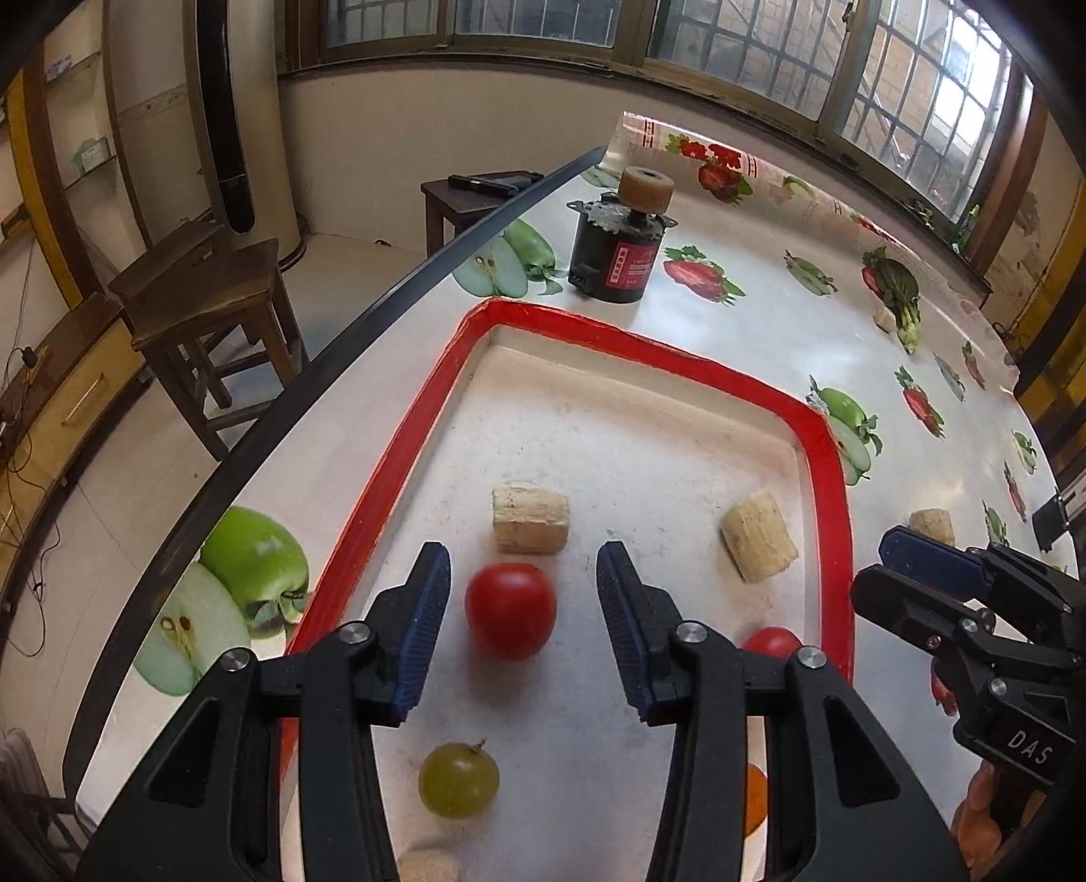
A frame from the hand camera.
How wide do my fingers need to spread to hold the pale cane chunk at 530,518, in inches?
1.1
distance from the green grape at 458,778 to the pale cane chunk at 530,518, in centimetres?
9.2
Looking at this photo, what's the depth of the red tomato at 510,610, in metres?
0.124
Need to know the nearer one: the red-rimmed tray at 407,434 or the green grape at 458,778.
green grape
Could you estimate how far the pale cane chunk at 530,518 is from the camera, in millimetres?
146
